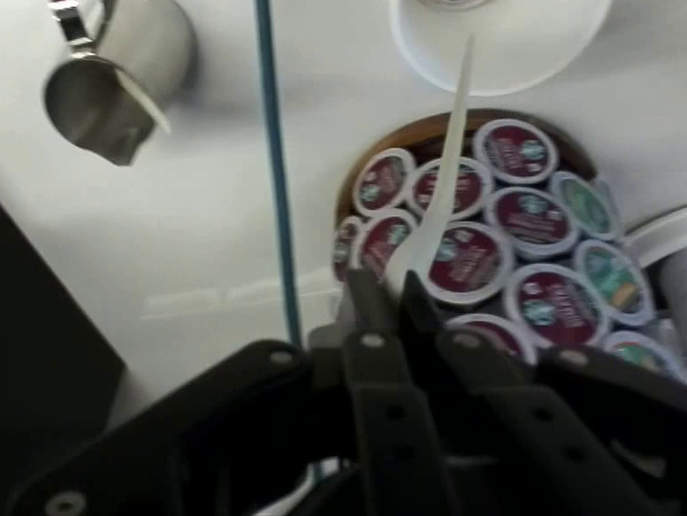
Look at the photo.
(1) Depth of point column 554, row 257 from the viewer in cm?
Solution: 36.0cm or so.
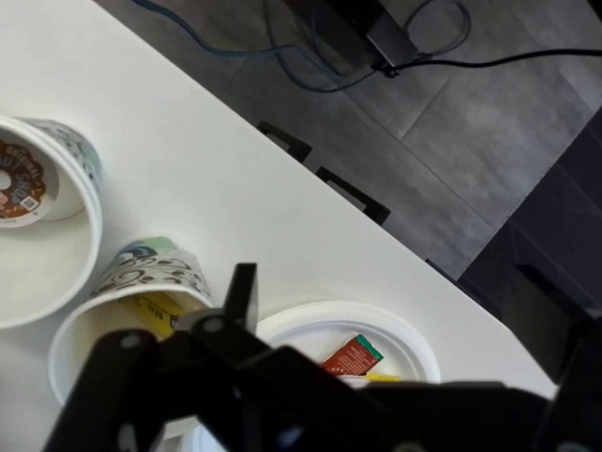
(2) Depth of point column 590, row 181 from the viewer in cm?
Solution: 148.2cm or so.
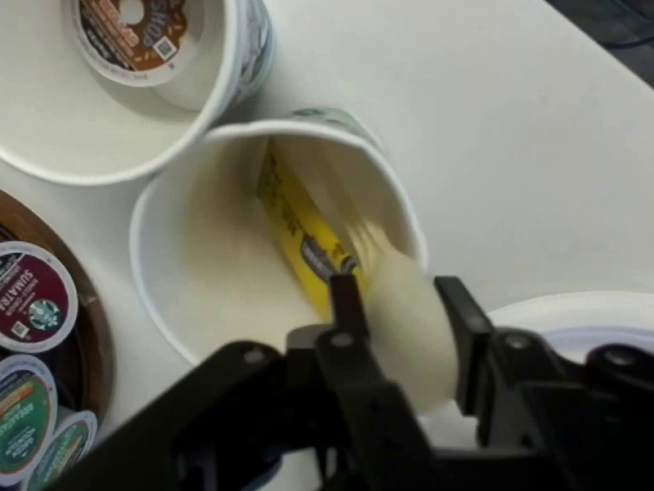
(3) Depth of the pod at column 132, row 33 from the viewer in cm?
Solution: 19.8cm or so.
